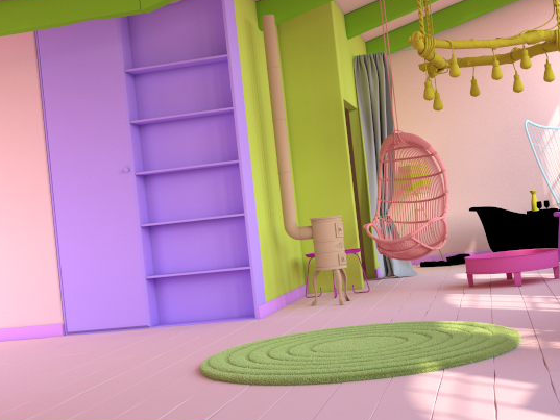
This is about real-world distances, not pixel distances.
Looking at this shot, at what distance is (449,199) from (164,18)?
598cm

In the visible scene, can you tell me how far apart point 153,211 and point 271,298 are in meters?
1.36

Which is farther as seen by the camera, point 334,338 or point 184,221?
point 184,221

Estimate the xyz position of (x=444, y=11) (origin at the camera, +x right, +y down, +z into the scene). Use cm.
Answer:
(231, -278, 1290)

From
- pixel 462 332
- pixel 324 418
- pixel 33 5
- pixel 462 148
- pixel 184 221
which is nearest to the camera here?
pixel 324 418

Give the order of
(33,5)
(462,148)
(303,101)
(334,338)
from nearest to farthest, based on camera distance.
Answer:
(334,338) < (33,5) < (303,101) < (462,148)

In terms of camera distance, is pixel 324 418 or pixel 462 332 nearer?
pixel 324 418

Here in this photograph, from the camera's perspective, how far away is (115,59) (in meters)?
8.34

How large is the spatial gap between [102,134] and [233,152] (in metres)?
1.19

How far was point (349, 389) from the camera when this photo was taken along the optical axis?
4465 mm

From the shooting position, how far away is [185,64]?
8.29 meters

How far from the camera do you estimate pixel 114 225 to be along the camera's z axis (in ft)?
27.4

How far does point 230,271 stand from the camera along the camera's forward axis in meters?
8.39

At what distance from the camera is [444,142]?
13095 millimetres

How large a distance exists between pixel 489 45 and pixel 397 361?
4340 mm

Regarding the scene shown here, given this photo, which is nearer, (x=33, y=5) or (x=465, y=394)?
(x=465, y=394)

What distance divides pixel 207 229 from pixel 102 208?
963 mm

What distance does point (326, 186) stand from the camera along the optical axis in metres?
10.2

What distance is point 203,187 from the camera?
27.7ft

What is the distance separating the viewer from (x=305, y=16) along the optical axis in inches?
402

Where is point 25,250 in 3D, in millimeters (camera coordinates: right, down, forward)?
(-2360, 376, 8579)

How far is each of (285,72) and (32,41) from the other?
2916 mm

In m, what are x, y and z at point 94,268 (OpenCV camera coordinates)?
(-1.69, 0.53, 8.41)
